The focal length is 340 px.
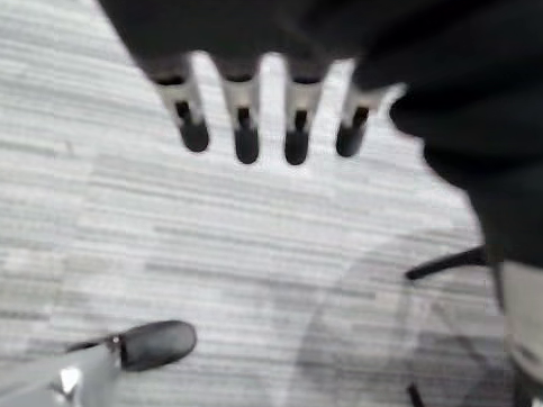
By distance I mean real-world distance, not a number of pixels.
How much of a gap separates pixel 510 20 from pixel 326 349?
1.920ft

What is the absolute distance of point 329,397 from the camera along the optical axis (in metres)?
0.547

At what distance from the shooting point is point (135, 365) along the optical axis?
0.492 metres

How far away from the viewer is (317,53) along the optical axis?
8.9 centimetres

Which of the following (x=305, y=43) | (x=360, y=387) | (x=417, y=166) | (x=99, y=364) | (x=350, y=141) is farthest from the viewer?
(x=417, y=166)

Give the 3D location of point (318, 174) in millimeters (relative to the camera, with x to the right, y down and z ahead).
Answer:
(99, -58, 715)

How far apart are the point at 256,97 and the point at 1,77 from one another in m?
0.750

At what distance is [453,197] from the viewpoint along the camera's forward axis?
0.748 metres

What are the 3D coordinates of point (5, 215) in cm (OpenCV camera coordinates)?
(-44.0, 2.1, 57.5)

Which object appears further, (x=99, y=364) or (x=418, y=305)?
(x=418, y=305)

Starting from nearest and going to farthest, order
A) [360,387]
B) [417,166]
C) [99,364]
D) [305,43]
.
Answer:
1. [305,43]
2. [99,364]
3. [360,387]
4. [417,166]

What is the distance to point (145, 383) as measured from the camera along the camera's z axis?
0.511 m

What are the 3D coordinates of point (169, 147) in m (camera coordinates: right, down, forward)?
(-0.198, -0.106, 0.678)

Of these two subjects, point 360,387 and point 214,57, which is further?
point 360,387

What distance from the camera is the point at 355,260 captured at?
65.2cm

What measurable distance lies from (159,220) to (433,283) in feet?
1.774

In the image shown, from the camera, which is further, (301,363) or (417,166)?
(417,166)

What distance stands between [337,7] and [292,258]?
581mm

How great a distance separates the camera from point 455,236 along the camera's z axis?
0.707 metres

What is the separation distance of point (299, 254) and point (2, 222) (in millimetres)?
504

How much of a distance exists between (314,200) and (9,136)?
565 millimetres

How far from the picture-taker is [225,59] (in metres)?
0.093

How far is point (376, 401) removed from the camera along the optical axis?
55.5 cm
